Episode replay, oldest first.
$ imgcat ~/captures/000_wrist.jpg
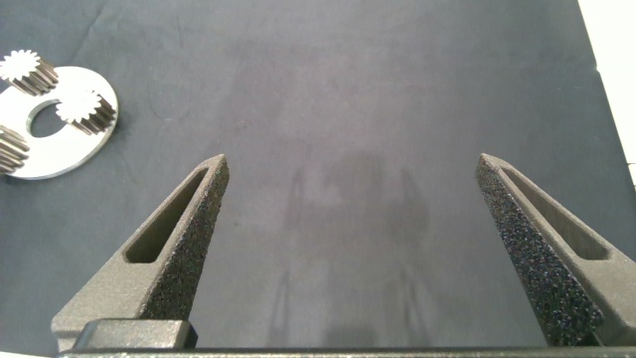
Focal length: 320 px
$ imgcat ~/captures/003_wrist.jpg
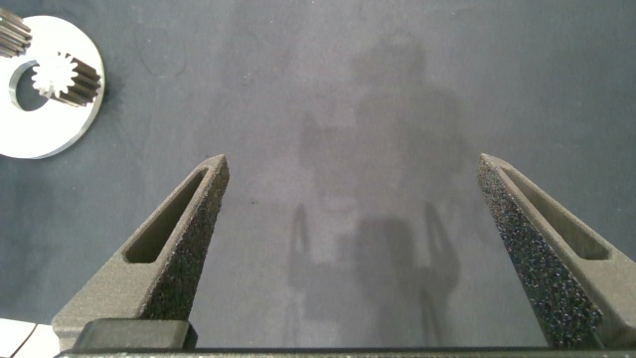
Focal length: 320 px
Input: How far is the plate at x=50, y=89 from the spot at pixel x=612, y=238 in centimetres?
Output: 45.4
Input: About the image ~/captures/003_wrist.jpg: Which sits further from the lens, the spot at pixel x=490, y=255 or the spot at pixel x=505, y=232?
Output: spot at pixel x=490, y=255
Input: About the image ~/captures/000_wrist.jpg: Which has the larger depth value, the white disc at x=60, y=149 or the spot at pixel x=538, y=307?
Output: white disc at x=60, y=149
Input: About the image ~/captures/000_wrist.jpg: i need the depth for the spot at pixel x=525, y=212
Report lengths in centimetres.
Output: 9.3
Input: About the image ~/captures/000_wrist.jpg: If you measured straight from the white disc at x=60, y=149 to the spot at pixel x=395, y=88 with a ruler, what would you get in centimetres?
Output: 35.9
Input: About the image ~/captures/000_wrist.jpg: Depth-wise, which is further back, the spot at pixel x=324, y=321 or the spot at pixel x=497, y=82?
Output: spot at pixel x=497, y=82
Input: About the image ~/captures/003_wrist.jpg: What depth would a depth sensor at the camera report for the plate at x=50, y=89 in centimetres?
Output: 26.5
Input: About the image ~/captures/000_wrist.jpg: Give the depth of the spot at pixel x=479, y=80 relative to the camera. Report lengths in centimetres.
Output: 35.9
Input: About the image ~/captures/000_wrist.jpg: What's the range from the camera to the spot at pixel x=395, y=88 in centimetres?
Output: 35.8
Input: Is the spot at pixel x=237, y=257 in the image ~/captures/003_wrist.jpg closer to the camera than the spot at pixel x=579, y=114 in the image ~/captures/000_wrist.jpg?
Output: yes
